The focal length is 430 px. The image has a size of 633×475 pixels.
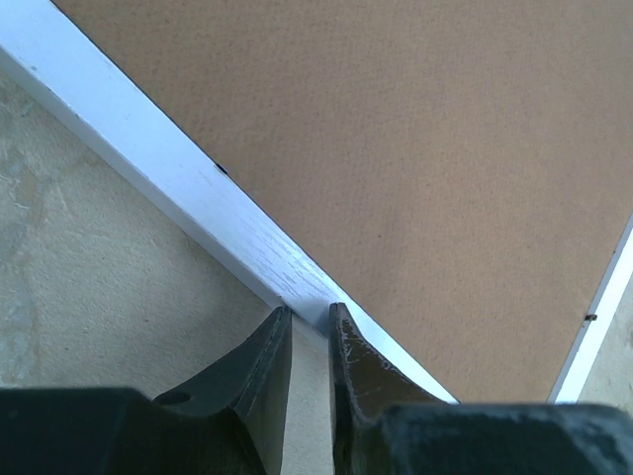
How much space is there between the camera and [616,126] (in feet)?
0.830

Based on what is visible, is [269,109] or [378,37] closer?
[269,109]

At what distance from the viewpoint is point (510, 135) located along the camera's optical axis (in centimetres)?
20.7

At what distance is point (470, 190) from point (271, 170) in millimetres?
98

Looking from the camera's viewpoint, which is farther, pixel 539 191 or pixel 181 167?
pixel 539 191

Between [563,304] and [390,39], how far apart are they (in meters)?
0.167

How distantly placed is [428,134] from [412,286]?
2.60 inches

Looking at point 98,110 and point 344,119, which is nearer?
point 98,110

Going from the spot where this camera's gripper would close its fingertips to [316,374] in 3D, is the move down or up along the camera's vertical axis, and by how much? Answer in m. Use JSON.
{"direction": "down", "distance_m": 0.030}

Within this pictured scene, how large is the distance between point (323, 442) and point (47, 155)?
147 millimetres

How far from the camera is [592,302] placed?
24.0 centimetres

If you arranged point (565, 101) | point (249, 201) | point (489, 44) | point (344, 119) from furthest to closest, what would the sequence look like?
point (565, 101)
point (489, 44)
point (344, 119)
point (249, 201)

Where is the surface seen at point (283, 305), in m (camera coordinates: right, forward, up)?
(-0.012, 0.154, -0.024)

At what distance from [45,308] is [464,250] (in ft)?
0.536

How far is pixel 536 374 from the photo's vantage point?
0.712 ft

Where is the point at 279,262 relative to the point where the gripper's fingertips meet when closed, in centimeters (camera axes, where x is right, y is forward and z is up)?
(-1.1, -0.1, 1.8)

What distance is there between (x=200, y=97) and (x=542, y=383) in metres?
0.216

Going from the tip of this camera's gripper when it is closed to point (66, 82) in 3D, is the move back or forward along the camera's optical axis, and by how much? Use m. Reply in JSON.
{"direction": "back", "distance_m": 0.030}

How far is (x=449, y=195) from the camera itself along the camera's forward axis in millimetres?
189

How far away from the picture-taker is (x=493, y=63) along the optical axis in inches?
7.96

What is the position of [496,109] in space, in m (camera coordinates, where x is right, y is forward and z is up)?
(0.087, 0.203, 0.062)

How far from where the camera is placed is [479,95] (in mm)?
197

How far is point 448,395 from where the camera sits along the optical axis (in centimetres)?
18.6

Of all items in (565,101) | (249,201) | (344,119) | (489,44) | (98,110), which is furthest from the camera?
(565,101)

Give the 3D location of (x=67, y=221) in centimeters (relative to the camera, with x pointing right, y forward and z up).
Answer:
(-7.8, 13.6, 0.5)

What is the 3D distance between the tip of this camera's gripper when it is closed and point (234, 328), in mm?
32

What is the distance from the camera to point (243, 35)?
14.6cm
